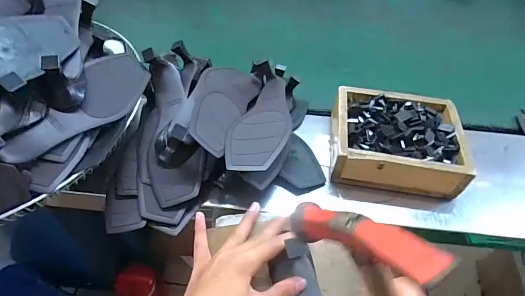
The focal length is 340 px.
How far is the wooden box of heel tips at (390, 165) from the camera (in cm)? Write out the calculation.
Edges: (330, 133), (471, 154)
Real size ≈ 21.4 cm
Size in pixels = √((471 − 330)² + (154 − 133)²) = 143 px
Distance from the camera = focal length × real size / size in pixels = 340 × 21.4 / 143 = 50.9 cm
